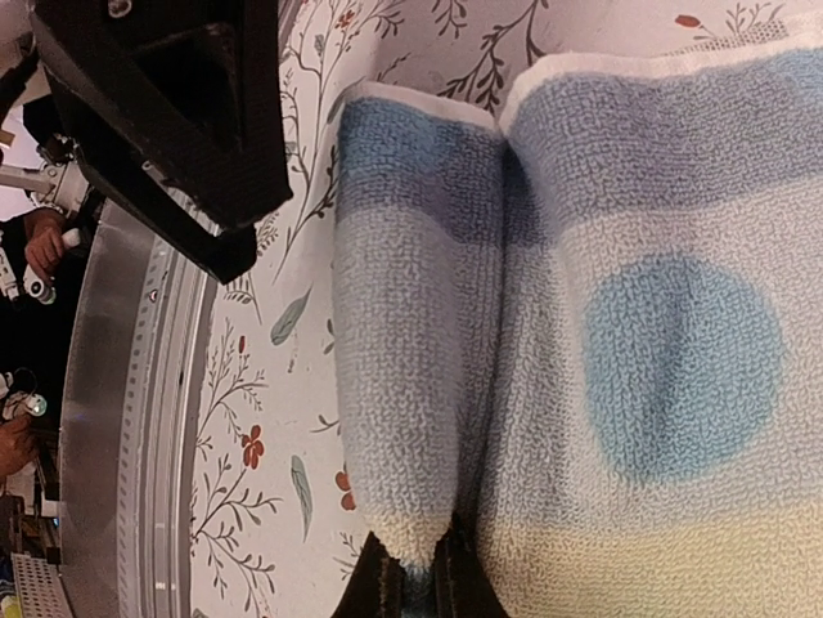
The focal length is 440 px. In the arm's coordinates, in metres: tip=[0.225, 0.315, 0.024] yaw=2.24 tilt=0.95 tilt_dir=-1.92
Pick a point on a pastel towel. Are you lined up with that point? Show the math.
Pastel towel: at (579, 282)
Going straight down, the gripper lands at: (441, 525)
Error right in the picture ≈ 0.042 m
Error up in the picture ≈ 0.052 m
Picture right, in the arm's axes = (cos(yaw), sin(yaw)) = (cos(2.24), sin(2.24)) = (-0.620, 0.784)
Picture up, in the arm's axes = (-sin(yaw), cos(yaw)) = (-0.784, -0.620)
Move = error right * picture right + error up * picture up = 0.042 * (-0.620, 0.784) + 0.052 * (-0.784, -0.620) = (-0.067, 0.001) m
New position = tip + move = (0.225, 0.315) + (-0.067, 0.001) = (0.158, 0.316) m
Length of the move = sqrt((-0.067)^2 + 0.001^2) = 0.067 m
Lined up (within 0.02 m)? 0.067 >= 0.02, so no
